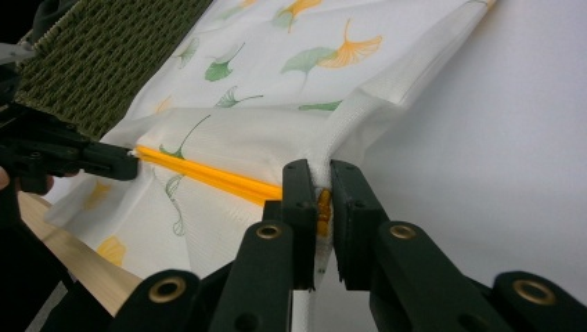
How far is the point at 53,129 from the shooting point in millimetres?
259

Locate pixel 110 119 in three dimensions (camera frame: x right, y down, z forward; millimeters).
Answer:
(-247, -62, 404)

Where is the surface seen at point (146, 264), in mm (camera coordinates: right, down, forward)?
(-104, 71, 212)

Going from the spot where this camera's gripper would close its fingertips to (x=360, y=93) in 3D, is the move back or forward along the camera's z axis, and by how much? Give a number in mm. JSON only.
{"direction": "forward", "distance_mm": 29}

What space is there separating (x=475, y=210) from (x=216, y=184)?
13.4 cm

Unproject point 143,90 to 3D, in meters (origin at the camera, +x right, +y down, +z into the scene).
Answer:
(-0.214, -0.107, 0.428)

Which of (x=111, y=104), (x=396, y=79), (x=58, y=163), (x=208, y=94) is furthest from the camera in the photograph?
(x=111, y=104)

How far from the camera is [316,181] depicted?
0.106 m

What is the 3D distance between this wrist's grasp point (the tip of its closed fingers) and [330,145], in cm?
1.6

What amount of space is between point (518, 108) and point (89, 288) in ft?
1.211

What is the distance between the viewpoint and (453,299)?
0.160 ft

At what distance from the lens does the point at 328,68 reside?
0.250 m

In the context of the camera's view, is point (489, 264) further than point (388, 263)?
Yes

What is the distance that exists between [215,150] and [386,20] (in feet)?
0.585

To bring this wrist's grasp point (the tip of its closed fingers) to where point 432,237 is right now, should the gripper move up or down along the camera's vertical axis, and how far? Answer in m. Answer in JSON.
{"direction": "down", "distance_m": 0.028}

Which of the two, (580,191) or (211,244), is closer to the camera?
(580,191)

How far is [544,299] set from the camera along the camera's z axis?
0.169ft

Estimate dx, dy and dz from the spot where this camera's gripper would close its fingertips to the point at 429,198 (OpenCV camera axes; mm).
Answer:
(61, 10, 40)

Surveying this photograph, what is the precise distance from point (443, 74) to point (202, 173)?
16.2 cm

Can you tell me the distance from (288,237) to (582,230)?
0.125 meters

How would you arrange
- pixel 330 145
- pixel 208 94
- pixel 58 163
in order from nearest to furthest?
pixel 330 145
pixel 58 163
pixel 208 94

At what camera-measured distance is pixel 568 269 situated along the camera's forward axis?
0.113m

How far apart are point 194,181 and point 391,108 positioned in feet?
0.411

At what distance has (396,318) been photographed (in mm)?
60

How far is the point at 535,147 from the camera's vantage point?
0.463ft

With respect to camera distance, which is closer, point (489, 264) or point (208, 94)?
point (489, 264)

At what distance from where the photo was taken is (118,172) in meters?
0.261
